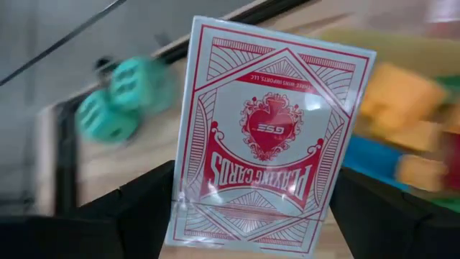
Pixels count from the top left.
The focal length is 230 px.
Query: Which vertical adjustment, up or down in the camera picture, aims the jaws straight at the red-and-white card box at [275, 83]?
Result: up
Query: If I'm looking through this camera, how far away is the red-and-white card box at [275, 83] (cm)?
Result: about 8.9cm
